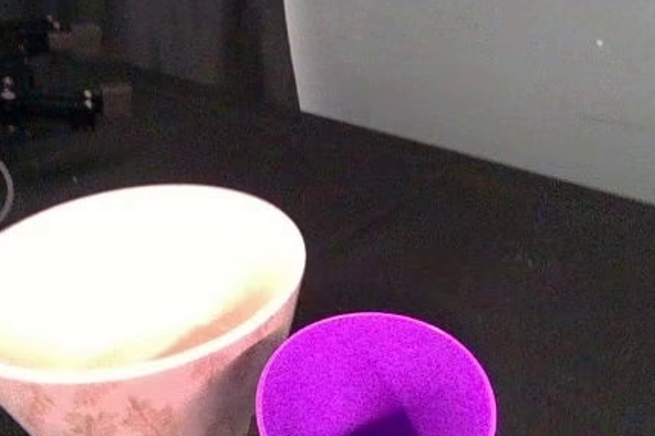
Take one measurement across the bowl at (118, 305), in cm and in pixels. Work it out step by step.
Physical size ≈ 12.9 cm
Edges: (21, 427), (266, 203)
Apparent size = sqrt((266 - 21)^2 + (427 - 203)^2) = 332 px
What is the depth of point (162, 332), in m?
0.295
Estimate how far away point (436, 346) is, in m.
0.155
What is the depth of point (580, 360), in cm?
29.2
